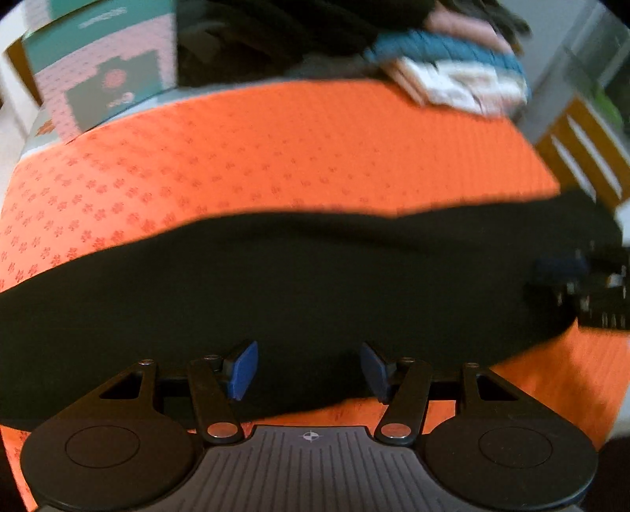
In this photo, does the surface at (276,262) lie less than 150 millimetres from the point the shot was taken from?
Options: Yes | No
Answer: No
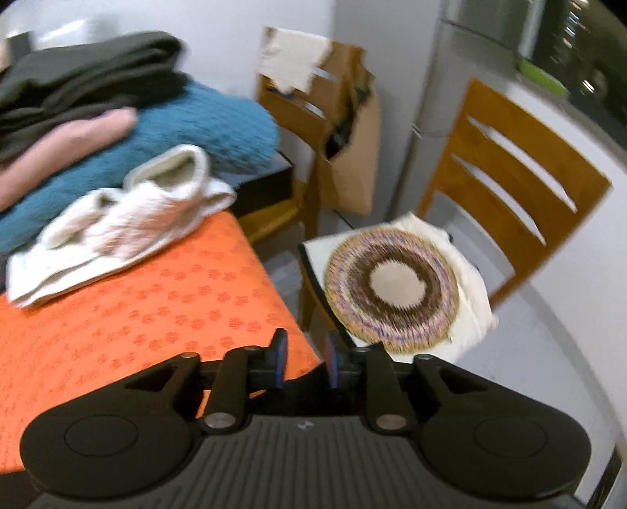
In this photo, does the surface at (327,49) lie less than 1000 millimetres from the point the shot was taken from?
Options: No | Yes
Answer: Yes
